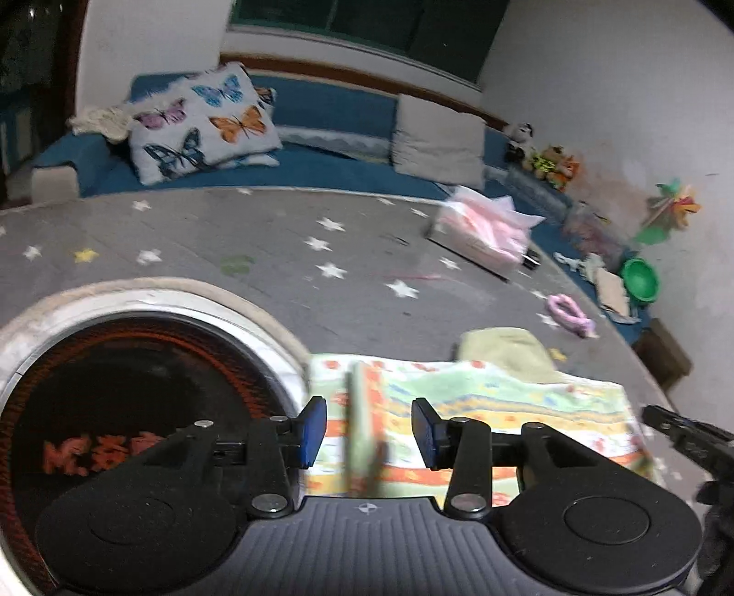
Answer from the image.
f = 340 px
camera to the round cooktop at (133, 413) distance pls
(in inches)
About 6.8 in.

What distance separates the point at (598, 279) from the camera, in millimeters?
It's about 1295 mm away.

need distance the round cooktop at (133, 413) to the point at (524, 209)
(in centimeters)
Approximately 206.0 cm.

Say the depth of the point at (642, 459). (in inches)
Roughly 8.9 in from the viewpoint.

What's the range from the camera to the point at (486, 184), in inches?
I'd say 76.6 in.

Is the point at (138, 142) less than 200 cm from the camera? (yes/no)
yes

